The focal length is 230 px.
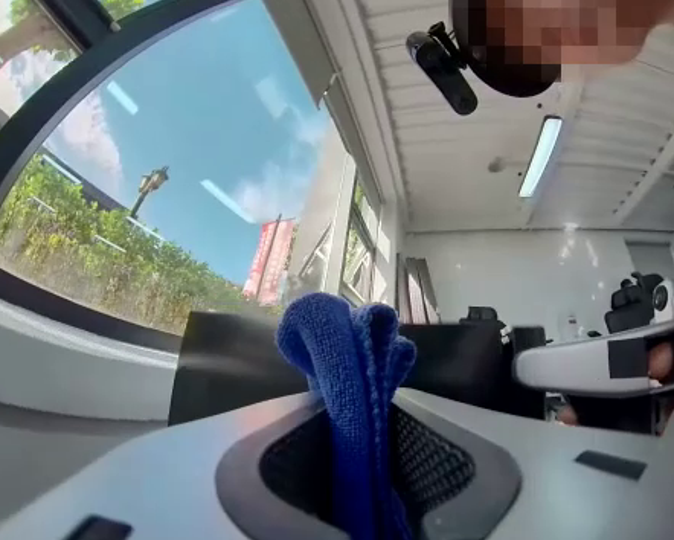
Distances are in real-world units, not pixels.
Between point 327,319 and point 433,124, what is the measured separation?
290.3cm

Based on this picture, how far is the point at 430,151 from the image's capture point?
8.399ft

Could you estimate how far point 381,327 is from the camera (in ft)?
0.30

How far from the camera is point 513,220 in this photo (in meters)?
3.19

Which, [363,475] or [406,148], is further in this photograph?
[406,148]

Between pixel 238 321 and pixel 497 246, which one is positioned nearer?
pixel 238 321

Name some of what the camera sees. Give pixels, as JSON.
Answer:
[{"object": "windows", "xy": [105, 163]}]

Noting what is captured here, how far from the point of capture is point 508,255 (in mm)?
3115

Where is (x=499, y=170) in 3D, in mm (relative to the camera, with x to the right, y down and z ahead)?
(2135, -1363, 2515)

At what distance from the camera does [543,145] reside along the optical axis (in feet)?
5.57

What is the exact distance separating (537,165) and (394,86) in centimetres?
181.6

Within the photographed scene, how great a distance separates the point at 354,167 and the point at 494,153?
72.07 inches

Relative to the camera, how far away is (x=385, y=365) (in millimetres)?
84

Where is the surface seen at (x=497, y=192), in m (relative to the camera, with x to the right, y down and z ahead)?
(2.372, -1.177, 2.882)

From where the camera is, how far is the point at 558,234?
287.9 cm

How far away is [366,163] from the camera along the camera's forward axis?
242.9 centimetres

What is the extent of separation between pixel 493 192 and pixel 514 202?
464mm

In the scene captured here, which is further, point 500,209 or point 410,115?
point 500,209
